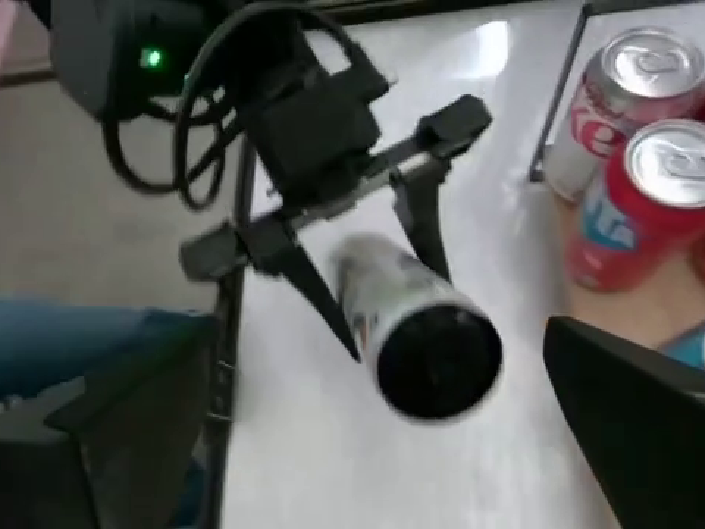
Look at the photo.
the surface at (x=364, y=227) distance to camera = 44.5 centimeters
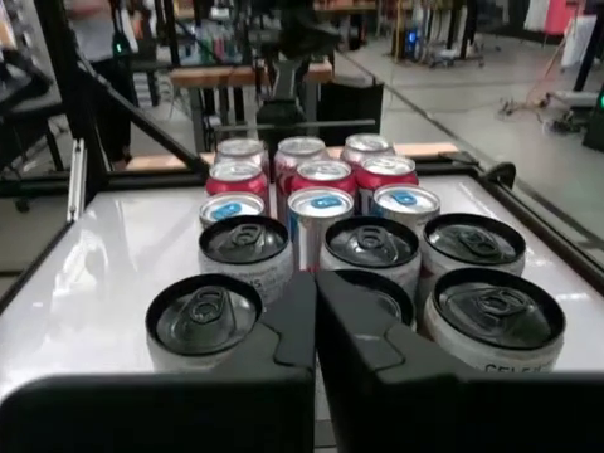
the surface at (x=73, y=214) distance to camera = 70.2 centimeters
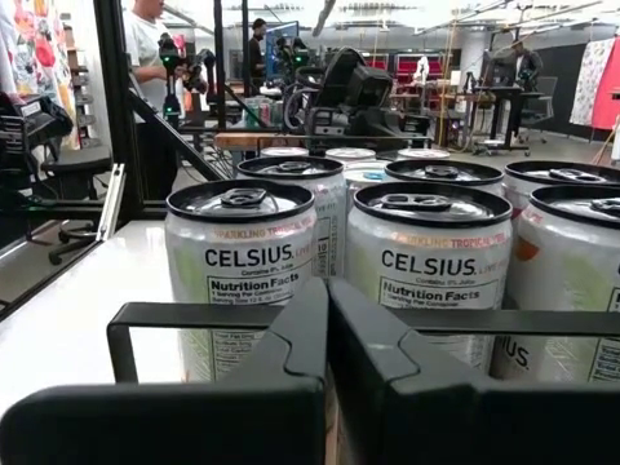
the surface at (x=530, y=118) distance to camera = 531.5 centimeters
